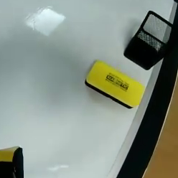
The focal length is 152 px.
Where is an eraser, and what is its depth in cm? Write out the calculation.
Pixel: (115, 82)
Edge pixels: (89, 70), (141, 98)
Size in pixels = sqrt((141 - 89)**2 + (98 - 70)**2) = 59 px
Real size ~ 11.2 cm
Distance from the camera = focal length * real size / size in pixels = 152 * 11.2 / 59 = 28.9 cm
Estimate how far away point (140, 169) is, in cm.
26.2
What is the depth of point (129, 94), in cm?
28.0
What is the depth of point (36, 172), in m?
0.208
